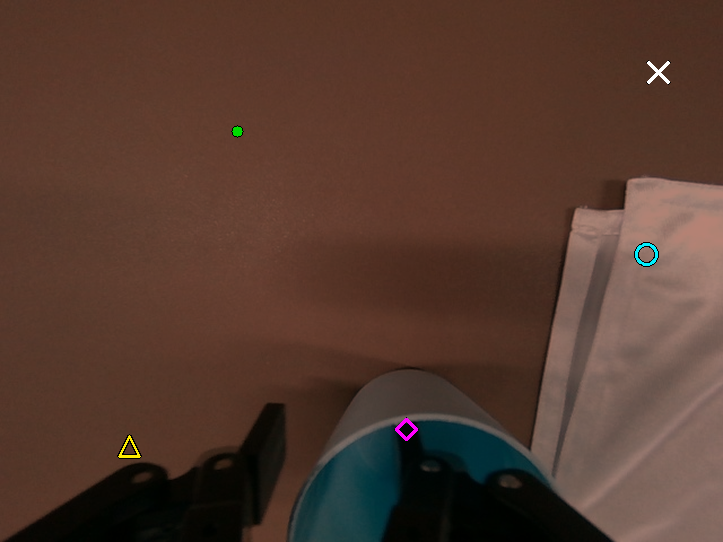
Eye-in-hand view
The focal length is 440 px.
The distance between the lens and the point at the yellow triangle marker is 20.2 cm.
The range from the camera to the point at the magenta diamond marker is 14.0 cm.
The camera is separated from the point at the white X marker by 18.7 cm.
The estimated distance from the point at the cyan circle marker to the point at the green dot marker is 18.6 cm.
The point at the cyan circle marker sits 18.7 cm from the camera.
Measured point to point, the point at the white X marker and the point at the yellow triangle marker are 28.9 cm apart.
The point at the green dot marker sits 19.4 cm from the camera.
